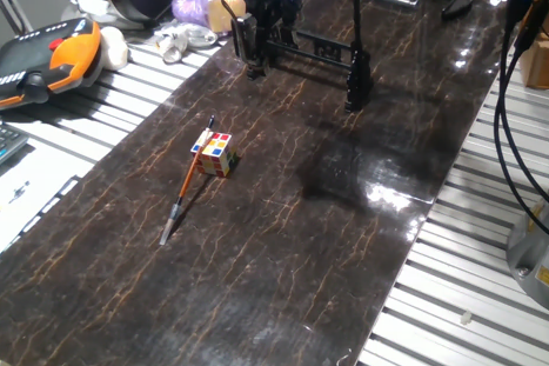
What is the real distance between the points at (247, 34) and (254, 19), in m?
0.03
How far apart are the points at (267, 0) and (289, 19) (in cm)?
10.2
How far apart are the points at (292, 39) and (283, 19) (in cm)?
3.4
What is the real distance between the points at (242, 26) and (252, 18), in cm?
2.8
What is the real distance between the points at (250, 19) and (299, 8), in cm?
11.5
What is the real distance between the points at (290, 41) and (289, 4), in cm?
5.7
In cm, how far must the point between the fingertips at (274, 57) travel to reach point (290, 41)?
4.3
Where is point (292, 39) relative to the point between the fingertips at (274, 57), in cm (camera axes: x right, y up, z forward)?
2.5, 3.1, 1.8
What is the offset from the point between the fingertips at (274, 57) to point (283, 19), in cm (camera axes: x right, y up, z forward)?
1.5, 5.7, -0.2
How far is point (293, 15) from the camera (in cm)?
81.8
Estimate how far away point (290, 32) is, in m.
0.84
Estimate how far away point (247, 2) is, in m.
0.73
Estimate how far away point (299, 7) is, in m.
0.83
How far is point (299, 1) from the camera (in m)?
0.82
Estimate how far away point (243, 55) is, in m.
0.75
